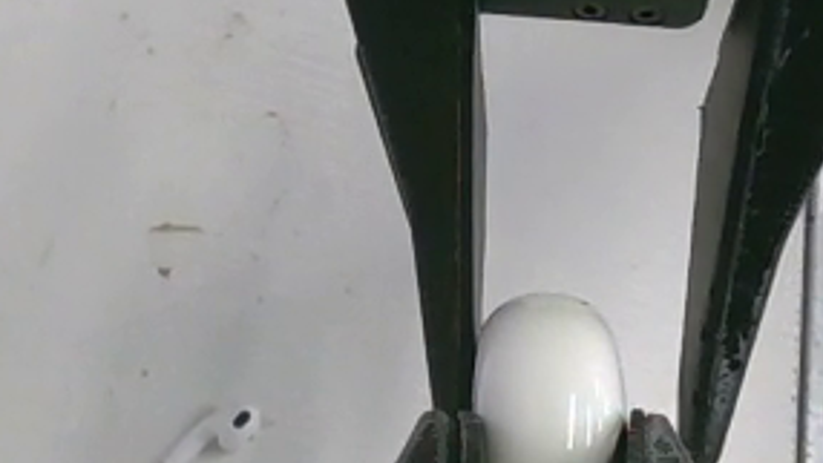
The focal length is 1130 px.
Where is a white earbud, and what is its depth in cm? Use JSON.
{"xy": [231, 427], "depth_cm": 35.2}
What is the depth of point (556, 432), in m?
0.142
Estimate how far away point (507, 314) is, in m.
0.158
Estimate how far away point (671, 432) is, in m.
0.136
